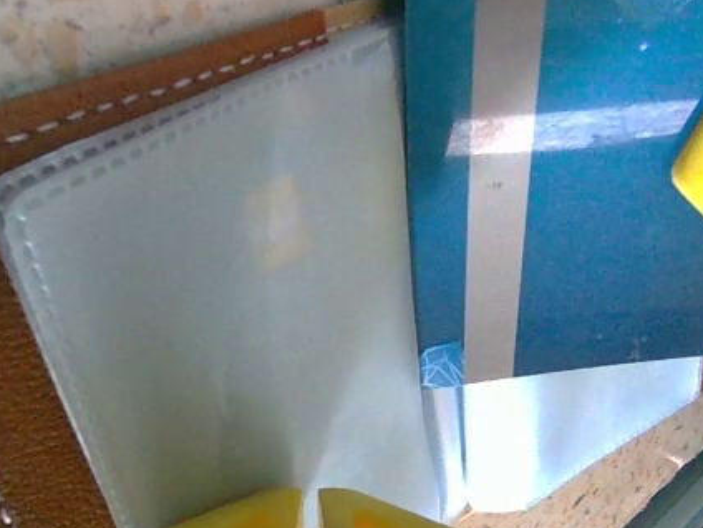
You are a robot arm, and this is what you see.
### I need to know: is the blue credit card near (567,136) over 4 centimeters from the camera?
yes

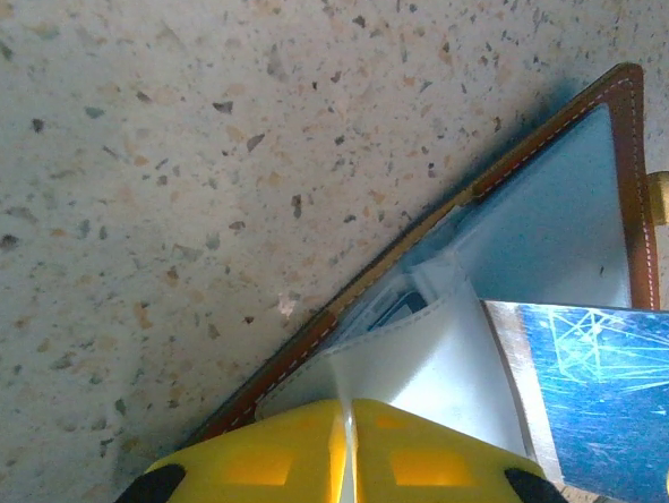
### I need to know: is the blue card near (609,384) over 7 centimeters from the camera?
yes

